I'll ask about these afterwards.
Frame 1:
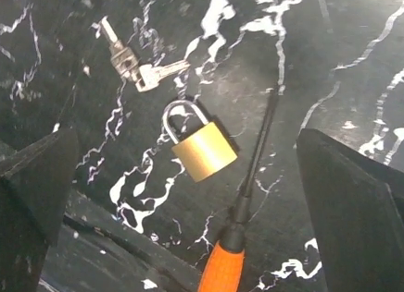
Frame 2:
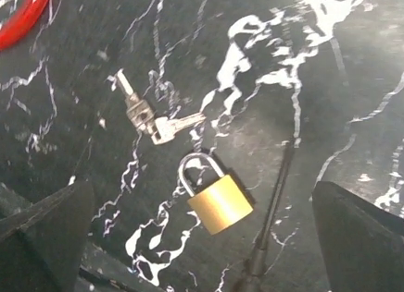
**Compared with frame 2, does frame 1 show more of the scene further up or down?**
down

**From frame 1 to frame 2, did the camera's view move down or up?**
up

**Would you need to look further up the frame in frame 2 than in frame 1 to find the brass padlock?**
no

